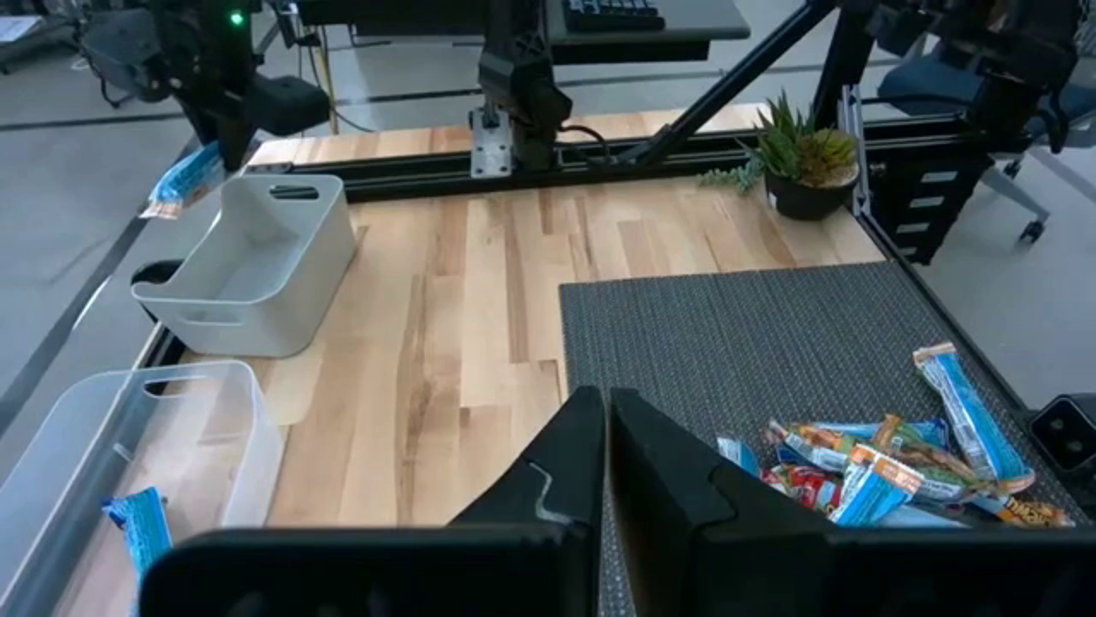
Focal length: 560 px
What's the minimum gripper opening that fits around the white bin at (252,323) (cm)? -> Looks like 22.0 centimeters.
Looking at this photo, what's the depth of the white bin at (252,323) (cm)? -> I'd say 48.0 centimeters.
